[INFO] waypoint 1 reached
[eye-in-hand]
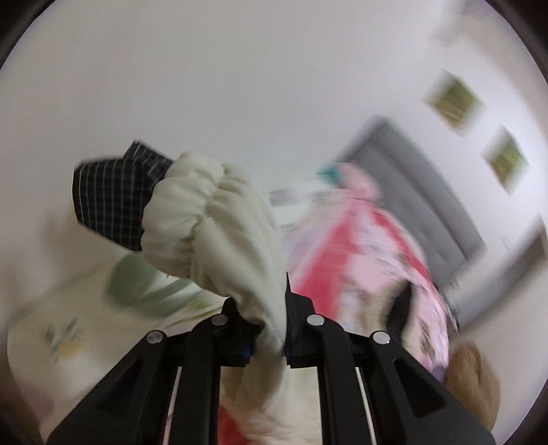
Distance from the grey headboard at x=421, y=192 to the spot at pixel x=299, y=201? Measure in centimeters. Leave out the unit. 125
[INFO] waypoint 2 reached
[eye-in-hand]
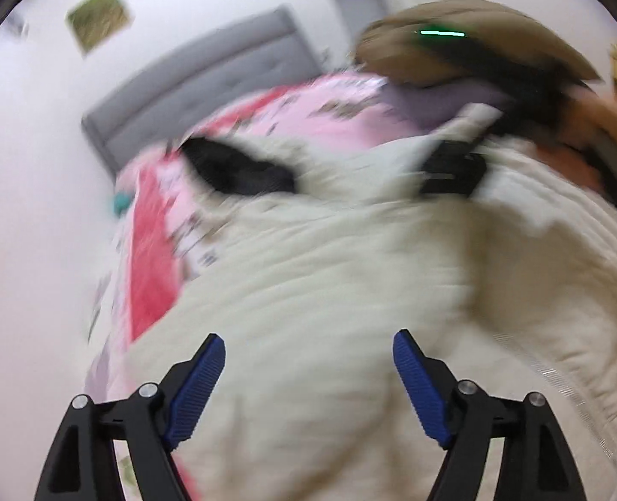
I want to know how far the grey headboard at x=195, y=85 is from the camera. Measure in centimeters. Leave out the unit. 128
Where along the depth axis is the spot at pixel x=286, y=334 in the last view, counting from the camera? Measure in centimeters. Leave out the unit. 20
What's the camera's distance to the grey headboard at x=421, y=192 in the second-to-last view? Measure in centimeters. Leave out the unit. 140
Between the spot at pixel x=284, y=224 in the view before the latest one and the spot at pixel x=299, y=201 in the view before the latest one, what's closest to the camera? spot at pixel x=284, y=224 in the view before the latest one
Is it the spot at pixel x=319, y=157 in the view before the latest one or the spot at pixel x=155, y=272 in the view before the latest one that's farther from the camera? spot at pixel x=319, y=157 in the view before the latest one
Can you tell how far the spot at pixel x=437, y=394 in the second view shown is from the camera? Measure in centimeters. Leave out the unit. 7
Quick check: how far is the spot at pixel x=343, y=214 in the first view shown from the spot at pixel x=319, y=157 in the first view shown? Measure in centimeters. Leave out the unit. 34
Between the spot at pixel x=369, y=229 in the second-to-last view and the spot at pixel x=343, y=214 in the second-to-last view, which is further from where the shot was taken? spot at pixel x=369, y=229 in the second-to-last view
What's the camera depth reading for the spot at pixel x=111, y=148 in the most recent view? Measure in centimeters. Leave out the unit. 121
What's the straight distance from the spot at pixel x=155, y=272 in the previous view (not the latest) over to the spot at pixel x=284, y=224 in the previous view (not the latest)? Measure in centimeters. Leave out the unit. 45
